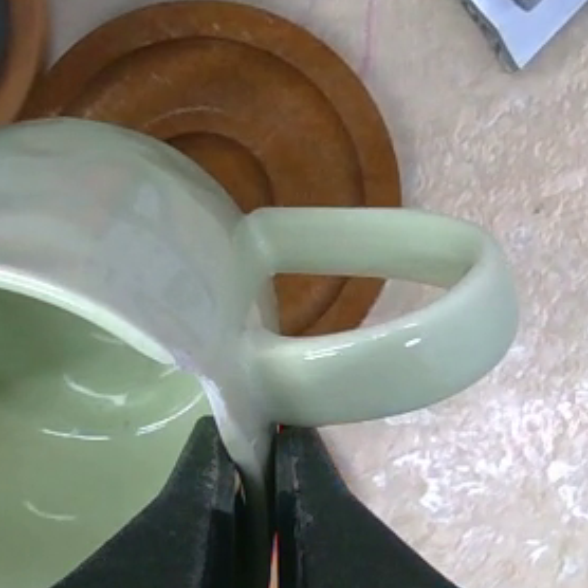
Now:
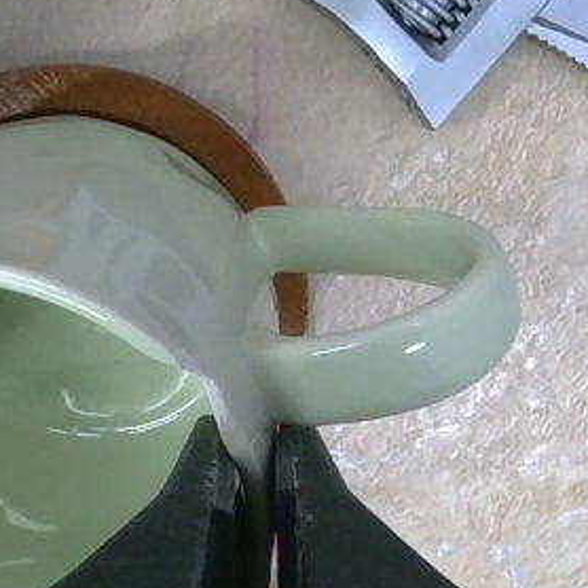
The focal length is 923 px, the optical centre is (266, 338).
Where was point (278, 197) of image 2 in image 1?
[381, 122]
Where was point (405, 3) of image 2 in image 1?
out of view
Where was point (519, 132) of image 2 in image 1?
out of view
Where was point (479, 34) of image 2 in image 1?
out of view
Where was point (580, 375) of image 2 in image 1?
out of view
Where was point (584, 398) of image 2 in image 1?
out of view
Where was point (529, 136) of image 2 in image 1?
out of view
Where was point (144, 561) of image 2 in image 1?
on the gripper
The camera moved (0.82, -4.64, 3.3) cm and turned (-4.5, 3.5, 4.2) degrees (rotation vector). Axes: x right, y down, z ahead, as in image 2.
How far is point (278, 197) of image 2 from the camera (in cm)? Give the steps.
Match in image 1: (381, 122)
Lens distortion: small
Without the rotation = (381, 122) rotated by (4.5, -3.5, -4.2) degrees = (307, 39)
Parallax in y = 39 - 197 = -158 px
Pixels from centre = 39 - 338 = -299 px
Depth = (focal length × move down - pixels from centre × move ahead) / parallax = (923 × (-4.64) - (-299) × 3.3) / (-158) = (-4282.72 - (-986.7)) / (-158) = -3296.02 / (-158) = 20.9 cm
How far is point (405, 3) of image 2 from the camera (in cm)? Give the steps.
Match in image 1: out of view, so can't triangulate
Estimated depth ≈ 19.4 cm
